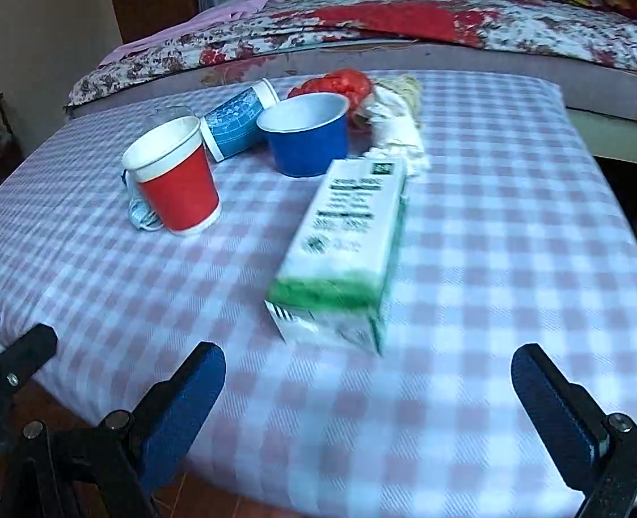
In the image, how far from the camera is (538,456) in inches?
4.49

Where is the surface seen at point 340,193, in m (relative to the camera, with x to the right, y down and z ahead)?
(0.013, -0.040, 0.212)

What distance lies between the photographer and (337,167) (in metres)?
0.23

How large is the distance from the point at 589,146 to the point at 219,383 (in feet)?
2.41

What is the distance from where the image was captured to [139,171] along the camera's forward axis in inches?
8.80

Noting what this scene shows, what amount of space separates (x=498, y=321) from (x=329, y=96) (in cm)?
25.0

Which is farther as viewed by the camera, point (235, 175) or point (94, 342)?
point (235, 175)

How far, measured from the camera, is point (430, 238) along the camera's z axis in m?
0.22

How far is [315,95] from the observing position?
314 millimetres

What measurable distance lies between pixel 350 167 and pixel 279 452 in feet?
0.59

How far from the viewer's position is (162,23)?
1862 mm

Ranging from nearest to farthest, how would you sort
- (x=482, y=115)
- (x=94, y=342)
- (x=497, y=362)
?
(x=497, y=362) → (x=94, y=342) → (x=482, y=115)

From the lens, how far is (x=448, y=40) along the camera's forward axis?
460 mm

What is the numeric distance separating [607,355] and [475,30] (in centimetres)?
54.2

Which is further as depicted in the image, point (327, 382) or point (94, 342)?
point (94, 342)

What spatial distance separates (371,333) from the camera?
0.16 metres

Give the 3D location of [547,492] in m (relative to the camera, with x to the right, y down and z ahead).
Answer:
(0.095, 0.105, 0.103)

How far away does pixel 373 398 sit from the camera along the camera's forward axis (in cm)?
15.7

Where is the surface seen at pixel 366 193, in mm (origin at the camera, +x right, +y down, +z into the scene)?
(29, -40, 207)

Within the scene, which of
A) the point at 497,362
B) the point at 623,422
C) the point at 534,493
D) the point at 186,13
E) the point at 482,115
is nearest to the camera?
the point at 623,422

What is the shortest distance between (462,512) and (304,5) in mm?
972

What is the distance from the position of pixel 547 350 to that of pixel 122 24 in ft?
9.99

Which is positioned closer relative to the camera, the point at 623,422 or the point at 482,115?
the point at 623,422
